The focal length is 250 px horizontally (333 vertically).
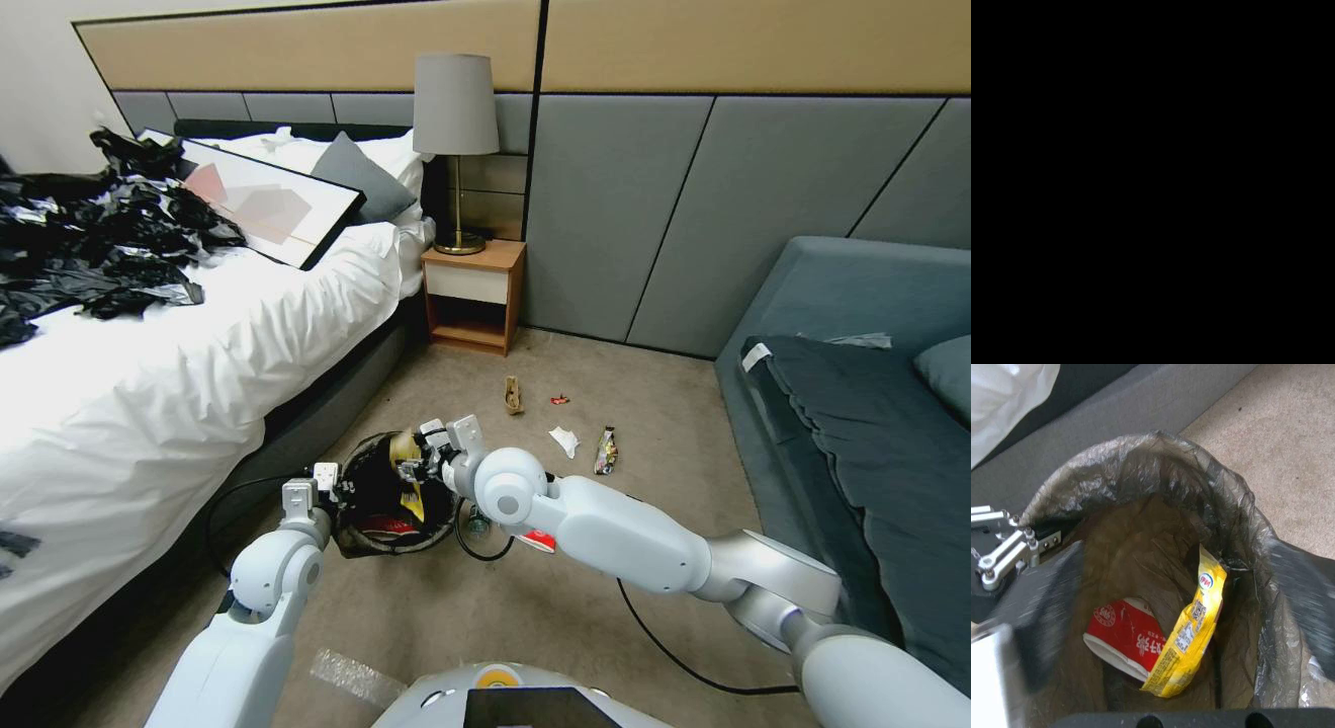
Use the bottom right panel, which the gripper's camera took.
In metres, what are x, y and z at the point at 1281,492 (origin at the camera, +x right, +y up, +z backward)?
(0.335, 0.105, -0.634)

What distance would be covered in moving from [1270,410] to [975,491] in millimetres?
840

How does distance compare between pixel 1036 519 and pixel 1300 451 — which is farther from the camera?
pixel 1300 451

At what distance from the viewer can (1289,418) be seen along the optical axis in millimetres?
715

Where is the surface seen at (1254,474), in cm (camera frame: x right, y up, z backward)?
(27.3, 14.5, -65.4)

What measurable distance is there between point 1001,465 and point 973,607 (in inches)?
21.05

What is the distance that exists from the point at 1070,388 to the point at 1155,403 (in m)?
0.215

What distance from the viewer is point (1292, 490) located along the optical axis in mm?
634

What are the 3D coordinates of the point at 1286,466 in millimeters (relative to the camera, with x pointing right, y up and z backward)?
(363, 161, -661)

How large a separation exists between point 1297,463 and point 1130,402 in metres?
0.464

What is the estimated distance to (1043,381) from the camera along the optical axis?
451 mm

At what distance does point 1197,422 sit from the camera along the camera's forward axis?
30.12 inches

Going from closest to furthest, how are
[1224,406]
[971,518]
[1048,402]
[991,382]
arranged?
[971,518] → [991,382] → [1048,402] → [1224,406]

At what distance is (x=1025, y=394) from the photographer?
45.4 cm

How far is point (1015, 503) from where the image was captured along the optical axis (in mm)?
715

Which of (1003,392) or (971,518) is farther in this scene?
(1003,392)

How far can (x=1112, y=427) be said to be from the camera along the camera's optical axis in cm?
64.6

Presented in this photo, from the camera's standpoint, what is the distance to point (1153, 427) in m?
0.690

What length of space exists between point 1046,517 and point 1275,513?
1.842 ft

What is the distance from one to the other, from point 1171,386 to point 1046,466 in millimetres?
374

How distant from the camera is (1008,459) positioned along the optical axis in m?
0.610

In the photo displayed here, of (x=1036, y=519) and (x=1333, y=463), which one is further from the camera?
(x=1333, y=463)

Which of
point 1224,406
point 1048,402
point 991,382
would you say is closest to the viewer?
point 991,382
